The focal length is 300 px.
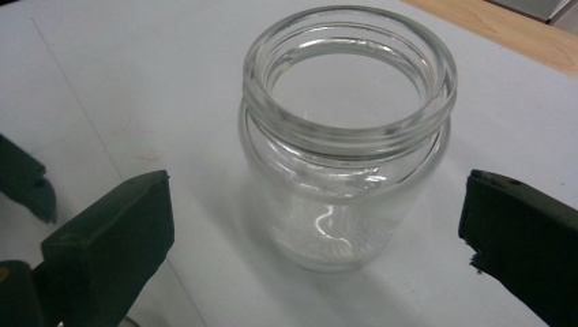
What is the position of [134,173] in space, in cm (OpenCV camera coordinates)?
(-10.0, 0.7, 19.1)

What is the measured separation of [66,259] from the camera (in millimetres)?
55

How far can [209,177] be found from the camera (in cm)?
18.7

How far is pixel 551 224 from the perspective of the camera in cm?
6.4

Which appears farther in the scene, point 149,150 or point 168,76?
point 168,76

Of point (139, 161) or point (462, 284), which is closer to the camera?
point (462, 284)

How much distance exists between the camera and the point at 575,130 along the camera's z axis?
191 millimetres

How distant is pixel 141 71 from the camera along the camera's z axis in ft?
0.820

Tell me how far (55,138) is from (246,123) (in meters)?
0.139

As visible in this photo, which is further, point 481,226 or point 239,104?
point 239,104

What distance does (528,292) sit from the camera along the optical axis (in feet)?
0.230

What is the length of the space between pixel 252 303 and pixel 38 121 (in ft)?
0.697

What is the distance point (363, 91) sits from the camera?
0.228 m

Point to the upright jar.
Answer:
(348,136)

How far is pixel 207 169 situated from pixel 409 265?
0.129 metres

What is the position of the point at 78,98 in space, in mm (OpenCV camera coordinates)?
(-167, -51, 234)

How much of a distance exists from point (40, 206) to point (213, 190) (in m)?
0.084

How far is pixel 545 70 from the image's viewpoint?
223 mm
